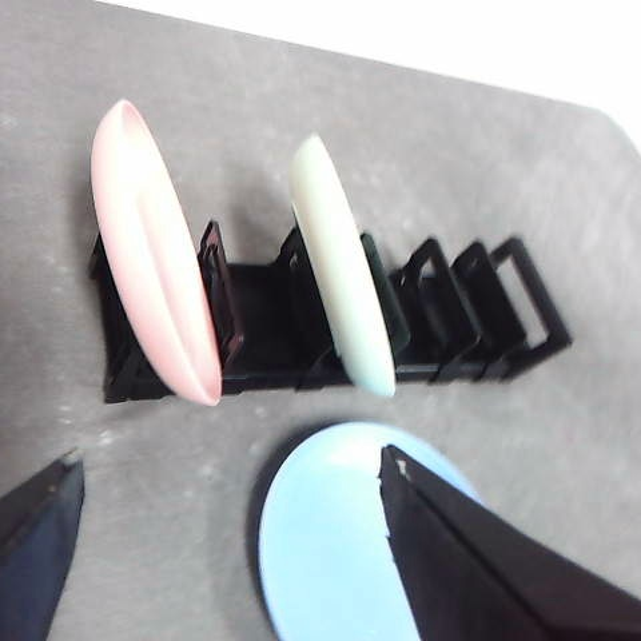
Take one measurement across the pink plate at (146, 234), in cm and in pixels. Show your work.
Real size ≈ 17.2 cm
Edge pixels: (110, 110), (191, 399)
Size in pixels = √((191 - 110)² + (399 - 110)²) = 300 px
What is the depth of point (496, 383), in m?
0.59
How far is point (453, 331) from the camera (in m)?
0.53
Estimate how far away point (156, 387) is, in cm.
43.2
